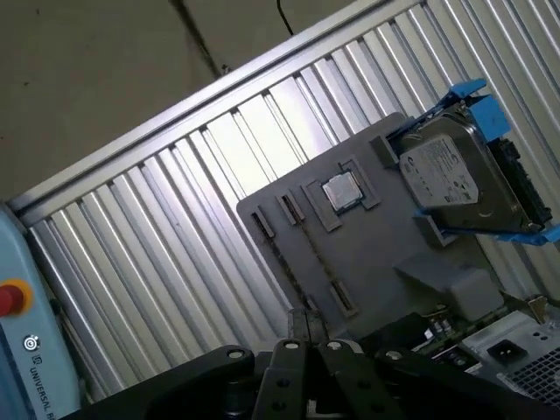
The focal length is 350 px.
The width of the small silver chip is 3.4 cm.
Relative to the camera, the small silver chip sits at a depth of 35.8 cm.
